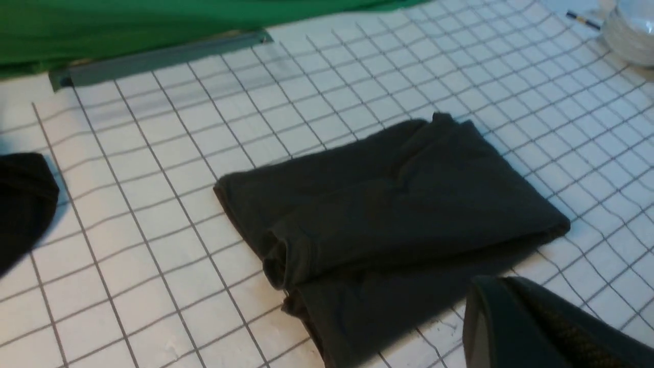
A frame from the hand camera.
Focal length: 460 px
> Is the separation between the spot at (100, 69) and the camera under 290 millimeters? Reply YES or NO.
NO
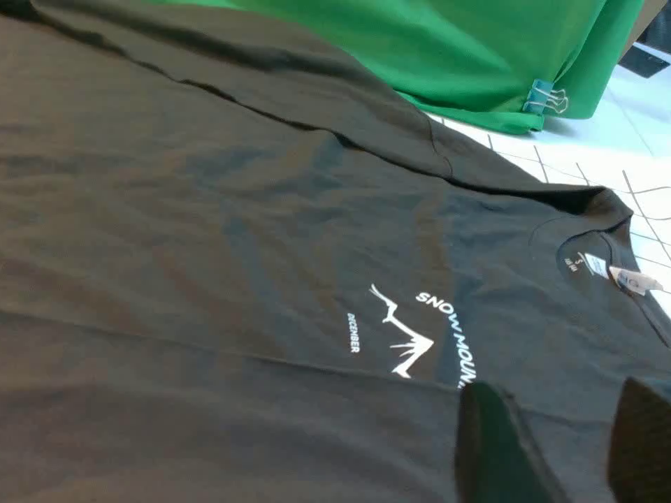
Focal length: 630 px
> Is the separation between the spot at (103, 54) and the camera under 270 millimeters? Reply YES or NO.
NO
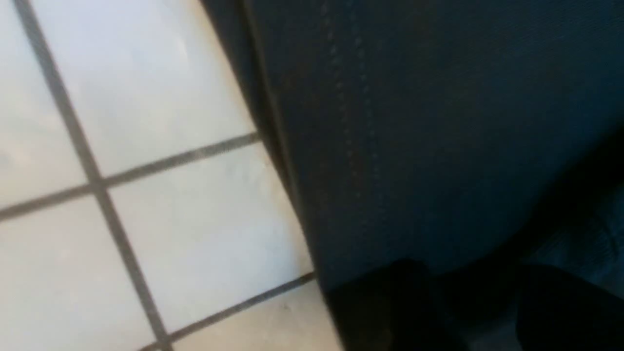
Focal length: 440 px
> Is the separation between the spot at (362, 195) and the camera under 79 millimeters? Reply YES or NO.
NO
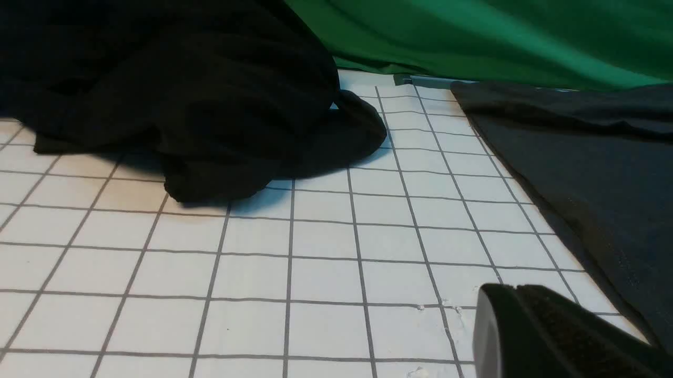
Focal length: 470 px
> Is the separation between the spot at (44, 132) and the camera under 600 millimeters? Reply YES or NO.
YES
